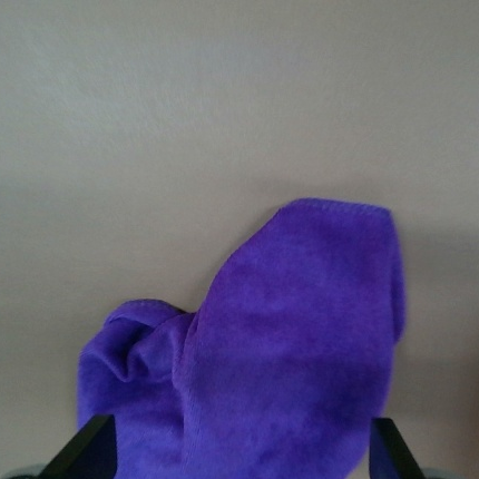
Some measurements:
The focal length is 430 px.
Input: how far should the hand go to the side and up or down to be in front of the cloth at x=255, y=355
(in centimetres)
Output: right by 0.0 and up by 0.3
Input: if the hand moves 5 cm straight ahead, does it still fall short of the cloth at x=255, y=355
Output: yep
